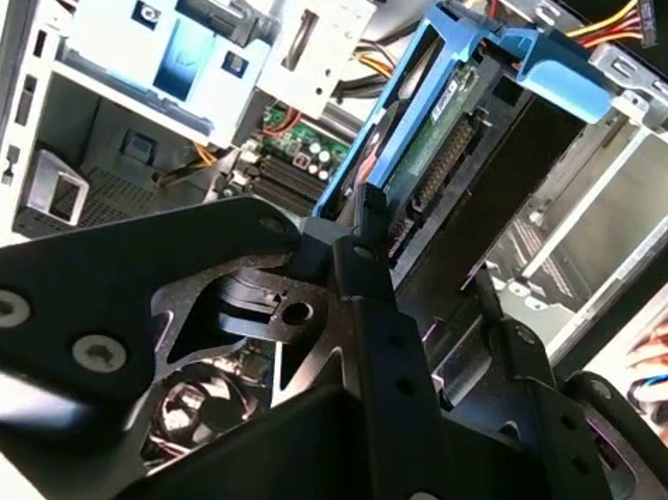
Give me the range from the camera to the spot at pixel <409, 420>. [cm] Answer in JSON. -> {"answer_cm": 7.6}
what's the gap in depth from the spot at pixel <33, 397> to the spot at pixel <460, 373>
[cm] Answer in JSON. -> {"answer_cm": 6.8}
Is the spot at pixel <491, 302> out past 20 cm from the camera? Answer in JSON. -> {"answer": false}
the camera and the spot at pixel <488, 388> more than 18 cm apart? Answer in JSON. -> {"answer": false}
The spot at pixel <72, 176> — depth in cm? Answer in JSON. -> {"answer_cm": 31.1}
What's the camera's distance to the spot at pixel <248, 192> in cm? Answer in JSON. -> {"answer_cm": 44.6}
